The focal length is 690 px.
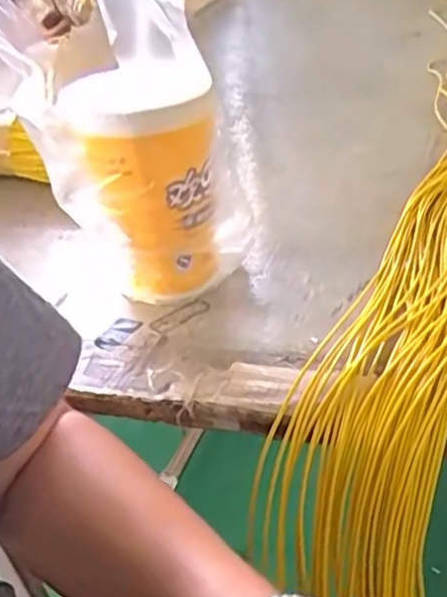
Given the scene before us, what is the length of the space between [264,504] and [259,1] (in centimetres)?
95.6

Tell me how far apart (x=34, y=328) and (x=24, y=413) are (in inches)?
1.49

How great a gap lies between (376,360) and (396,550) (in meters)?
0.103

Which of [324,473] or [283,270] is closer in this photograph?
[324,473]

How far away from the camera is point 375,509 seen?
1.056ft

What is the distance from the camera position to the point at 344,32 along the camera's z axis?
0.961 meters

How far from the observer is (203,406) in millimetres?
363

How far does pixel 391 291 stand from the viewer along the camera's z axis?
0.426 m

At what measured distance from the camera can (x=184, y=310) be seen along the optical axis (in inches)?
17.69

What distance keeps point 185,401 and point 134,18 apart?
0.198m

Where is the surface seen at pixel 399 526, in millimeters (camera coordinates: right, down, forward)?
(86, 112, 318)

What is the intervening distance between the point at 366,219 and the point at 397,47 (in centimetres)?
41.6

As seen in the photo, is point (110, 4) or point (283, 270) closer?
point (110, 4)

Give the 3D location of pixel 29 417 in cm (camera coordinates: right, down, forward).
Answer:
(-8.4, 5.4, 31.3)

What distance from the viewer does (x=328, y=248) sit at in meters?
0.513

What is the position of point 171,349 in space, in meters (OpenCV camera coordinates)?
(-0.029, 0.032, 0.416)

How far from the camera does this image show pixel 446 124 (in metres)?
0.672

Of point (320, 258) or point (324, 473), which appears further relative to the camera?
point (320, 258)

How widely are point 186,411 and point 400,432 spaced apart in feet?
0.377

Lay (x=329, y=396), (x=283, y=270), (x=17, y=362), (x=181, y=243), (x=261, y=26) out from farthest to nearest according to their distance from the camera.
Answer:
(x=261, y=26)
(x=283, y=270)
(x=181, y=243)
(x=329, y=396)
(x=17, y=362)

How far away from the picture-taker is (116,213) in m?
0.431

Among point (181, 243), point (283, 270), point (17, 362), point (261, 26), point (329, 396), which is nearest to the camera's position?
point (17, 362)

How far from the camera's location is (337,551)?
0.330m
